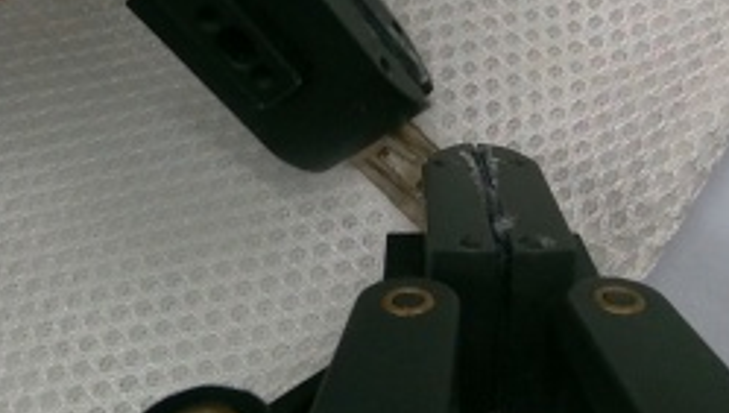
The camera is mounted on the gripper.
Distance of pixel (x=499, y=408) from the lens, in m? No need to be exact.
0.08
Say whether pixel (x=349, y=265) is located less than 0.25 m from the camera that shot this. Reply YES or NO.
YES
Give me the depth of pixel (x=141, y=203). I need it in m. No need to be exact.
0.12
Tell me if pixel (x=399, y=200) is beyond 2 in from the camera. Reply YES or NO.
YES
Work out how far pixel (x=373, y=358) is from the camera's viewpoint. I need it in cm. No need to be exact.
6
